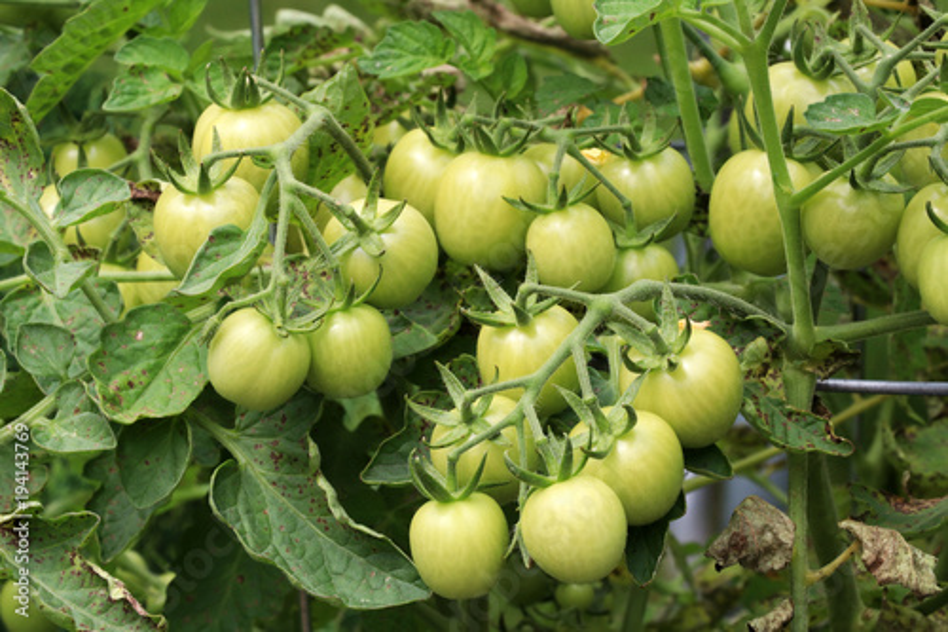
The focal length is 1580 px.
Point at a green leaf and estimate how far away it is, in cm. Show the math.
Pixel: (304, 515)
Edge pixels: (230, 433), (385, 606)
Span in the image = √((385 - 230)² + (606 - 433)²) = 232 px
Real span ≈ 7.7 cm
Depth = focal length × real span / span in the image = 1580 × 7.7 / 232 = 52.4 cm
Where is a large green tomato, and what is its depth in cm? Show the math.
Pixel: (749, 213)
Edge pixels: (749, 270), (751, 150)
Span in the image = √((751 - 749)² + (270 - 150)²) = 120 px
Real span ≈ 4.0 cm
Depth = focal length × real span / span in the image = 1580 × 4.0 / 120 = 52.7 cm
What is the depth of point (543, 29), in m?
0.73
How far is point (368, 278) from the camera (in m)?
0.50
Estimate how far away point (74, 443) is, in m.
0.51
